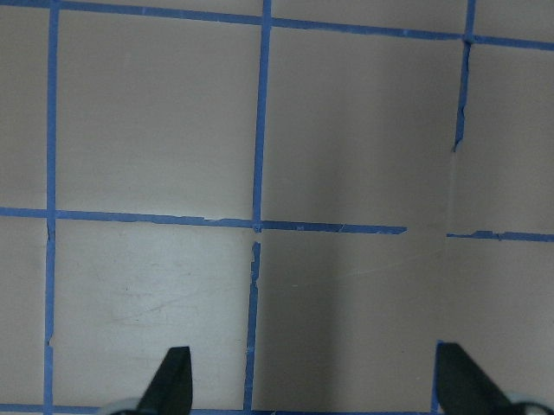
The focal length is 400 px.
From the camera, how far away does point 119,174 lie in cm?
47.2

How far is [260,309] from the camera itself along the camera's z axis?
19.47 inches

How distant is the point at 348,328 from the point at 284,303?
87 mm

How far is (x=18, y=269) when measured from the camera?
0.472 m

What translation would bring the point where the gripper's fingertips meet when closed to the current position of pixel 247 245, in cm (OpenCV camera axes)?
(-5.2, -1.3, 32.7)

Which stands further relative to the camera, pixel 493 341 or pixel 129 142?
pixel 493 341

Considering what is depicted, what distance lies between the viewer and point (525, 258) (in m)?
0.513

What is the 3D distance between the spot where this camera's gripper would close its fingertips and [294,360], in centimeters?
36.7

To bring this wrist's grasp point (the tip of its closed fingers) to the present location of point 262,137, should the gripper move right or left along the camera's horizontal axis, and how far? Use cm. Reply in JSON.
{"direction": "left", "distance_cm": 3.2}

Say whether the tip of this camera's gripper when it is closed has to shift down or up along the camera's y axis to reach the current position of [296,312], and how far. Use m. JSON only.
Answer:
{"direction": "down", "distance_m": 0.071}

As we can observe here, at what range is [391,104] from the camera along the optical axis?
1.596 ft

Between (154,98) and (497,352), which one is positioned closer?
(154,98)

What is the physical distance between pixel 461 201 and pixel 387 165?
105 millimetres

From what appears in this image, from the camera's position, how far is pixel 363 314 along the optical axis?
0.504 metres

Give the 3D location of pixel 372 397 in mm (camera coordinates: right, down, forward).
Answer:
(119, 241, 513)

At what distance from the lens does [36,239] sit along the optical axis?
1.544 ft

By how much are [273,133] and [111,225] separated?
0.724 feet

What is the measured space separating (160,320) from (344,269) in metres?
0.234

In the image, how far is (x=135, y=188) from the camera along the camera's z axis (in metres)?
0.474

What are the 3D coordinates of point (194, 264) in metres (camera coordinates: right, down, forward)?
(-0.103, 0.066, 0.485)

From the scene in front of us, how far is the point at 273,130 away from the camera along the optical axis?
1.574 feet

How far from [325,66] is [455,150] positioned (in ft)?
0.624

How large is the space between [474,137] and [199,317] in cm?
40.5

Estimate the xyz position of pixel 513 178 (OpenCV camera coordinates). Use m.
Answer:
(0.294, -0.039, 0.504)

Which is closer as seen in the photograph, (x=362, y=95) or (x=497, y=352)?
(x=362, y=95)
